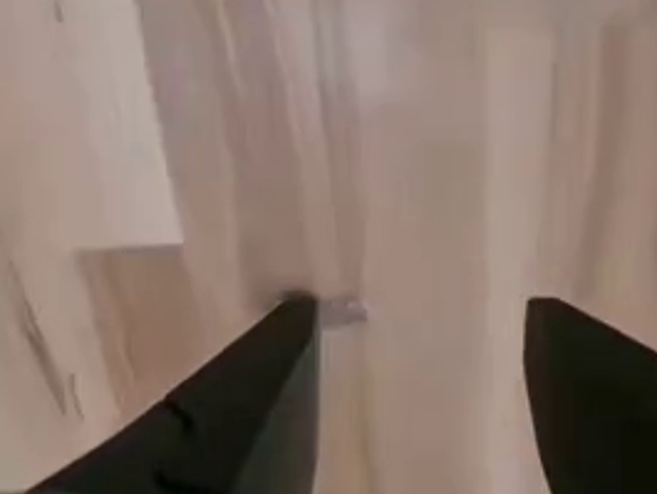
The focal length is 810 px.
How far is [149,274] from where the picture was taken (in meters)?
0.241

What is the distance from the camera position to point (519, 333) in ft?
0.812

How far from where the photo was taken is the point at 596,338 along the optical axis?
0.294ft

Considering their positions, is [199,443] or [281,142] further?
[281,142]

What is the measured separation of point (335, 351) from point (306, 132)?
0.074 m

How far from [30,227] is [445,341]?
127 mm

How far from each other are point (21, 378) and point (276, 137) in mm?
120

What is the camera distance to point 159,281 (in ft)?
0.794

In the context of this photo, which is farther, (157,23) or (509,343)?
(509,343)

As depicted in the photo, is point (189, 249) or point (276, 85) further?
point (189, 249)

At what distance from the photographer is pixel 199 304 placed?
9.66 inches

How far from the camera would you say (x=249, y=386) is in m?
0.079

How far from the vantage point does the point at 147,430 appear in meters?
0.070

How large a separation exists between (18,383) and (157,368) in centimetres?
4.6

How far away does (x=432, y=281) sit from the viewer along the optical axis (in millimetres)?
238

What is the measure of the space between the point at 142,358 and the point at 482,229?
0.113 meters

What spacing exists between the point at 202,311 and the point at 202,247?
23 mm

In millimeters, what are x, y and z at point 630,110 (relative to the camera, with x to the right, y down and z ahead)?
(80, -36, 209)

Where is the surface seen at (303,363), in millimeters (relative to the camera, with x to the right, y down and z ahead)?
(-3, 12, 88)

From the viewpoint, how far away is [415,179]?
221 mm

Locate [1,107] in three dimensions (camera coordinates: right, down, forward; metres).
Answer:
(-0.087, -0.037, 0.215)

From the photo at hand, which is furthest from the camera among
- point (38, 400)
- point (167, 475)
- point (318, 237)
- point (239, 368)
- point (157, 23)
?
point (38, 400)

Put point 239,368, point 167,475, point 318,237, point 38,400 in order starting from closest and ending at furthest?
point 167,475 < point 239,368 < point 318,237 < point 38,400
